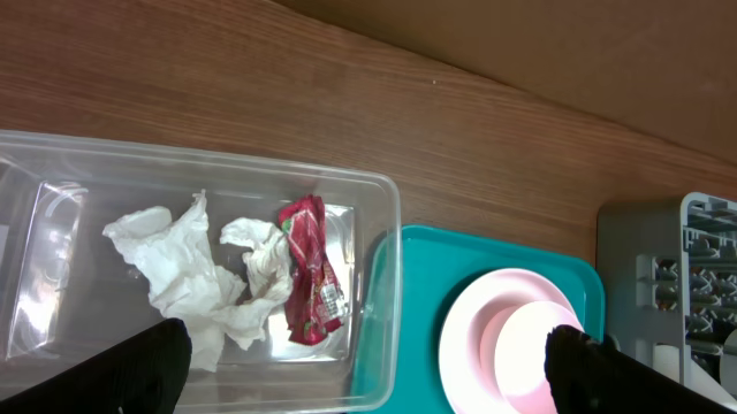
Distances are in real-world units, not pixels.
What distance separates the spot at (407, 232) from the spot at (120, 161)?
About 27 centimetres.
Tell me the distance from the viewpoint to the spot at (78, 253).
About 33 centimetres.
Give me the depth of the spot at (407, 232).
About 41 centimetres.
distance camera the spot at (191, 92)
About 38 centimetres.
I'd like the distance from the camera to the spot at (120, 161).
About 29 centimetres.
